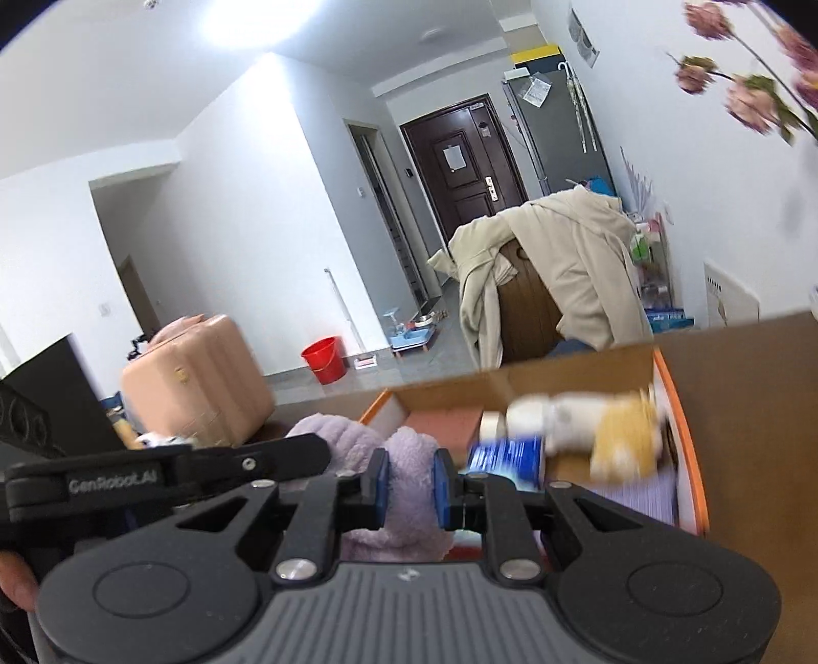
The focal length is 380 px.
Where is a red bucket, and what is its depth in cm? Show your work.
Location: (322, 360)
Opposite edges: (310, 370), (345, 349)
Apparent size = √((345 - 310)² + (370 - 349)²) = 41 px
True size ≈ 32.5 cm
Distance from the camera = focal length × true size / apparent size = 380 × 32.5 / 41 = 301.2 cm
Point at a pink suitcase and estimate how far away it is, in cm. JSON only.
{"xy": [200, 383], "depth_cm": 55.0}
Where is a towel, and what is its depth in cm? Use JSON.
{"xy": [409, 474], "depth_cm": 13.2}
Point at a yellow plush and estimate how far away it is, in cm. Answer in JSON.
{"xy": [627, 444], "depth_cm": 24.6}
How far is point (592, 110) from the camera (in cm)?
194.0
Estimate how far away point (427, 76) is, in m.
3.35
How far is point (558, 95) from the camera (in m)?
2.00
